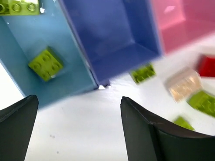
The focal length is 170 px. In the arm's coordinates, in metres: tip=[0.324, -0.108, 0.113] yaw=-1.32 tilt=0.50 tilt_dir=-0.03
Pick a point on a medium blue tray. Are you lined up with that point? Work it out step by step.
Medium blue tray: at (118, 18)
Spot straight below the gripper: (69, 64)
Offset right in the picture ≈ 0.065 m
Offset up in the picture ≈ 0.062 m
Picture right, in the arm's axes = (cos(yaw), sin(yaw)) = (cos(-1.32), sin(-1.32)) = (0.248, -0.969)
Picture up, in the arm's axes = (-sin(yaw), cos(yaw)) = (0.969, 0.248)
Move = offset right × picture right + offset up × picture up = 0.065 × (0.248, -0.969) + 0.062 × (0.969, 0.248) = (0.076, -0.048) m
New position = tip + move = (0.324, -0.108) + (0.076, -0.048) = (0.400, -0.156) m
Length of the move = √(0.076² + (-0.048)²) = 0.090 m
Lined up (within 0.02 m)? 0.090 ≥ 0.02, so no
